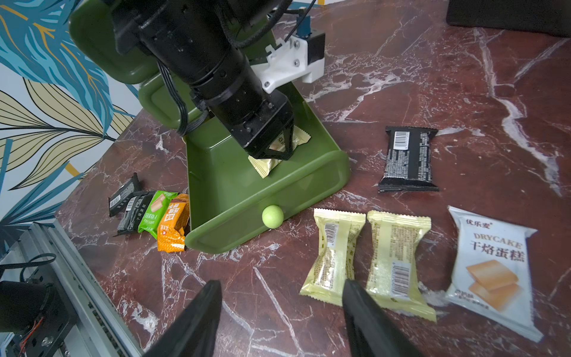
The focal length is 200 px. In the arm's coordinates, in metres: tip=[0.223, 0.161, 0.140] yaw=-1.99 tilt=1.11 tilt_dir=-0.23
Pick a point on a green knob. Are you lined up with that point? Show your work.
Green knob: pixel (272, 216)
Going straight down, the gripper lands at: (329, 310)
Offset right in the picture ≈ -0.043 m
Offset up in the picture ≈ 0.078 m
Picture right, in the arm's axes = (cos(yaw), sin(yaw)) = (cos(-1.99), sin(-1.99)) = (-0.407, -0.913)
Picture up, in the arm's axes = (-sin(yaw), cos(yaw)) = (0.913, -0.407)
Move = offset right × picture right + offset up × picture up = -0.043 × (-0.407, -0.913) + 0.078 × (0.913, -0.407) = (0.089, 0.008) m
Target = tip + move = (0.223, 0.161) + (0.089, 0.008) = (0.312, 0.169) m
Distance to move = √(0.089² + 0.008²) = 0.089 m
Lined up (within 0.02 m)? 0.089 ≥ 0.02, so no
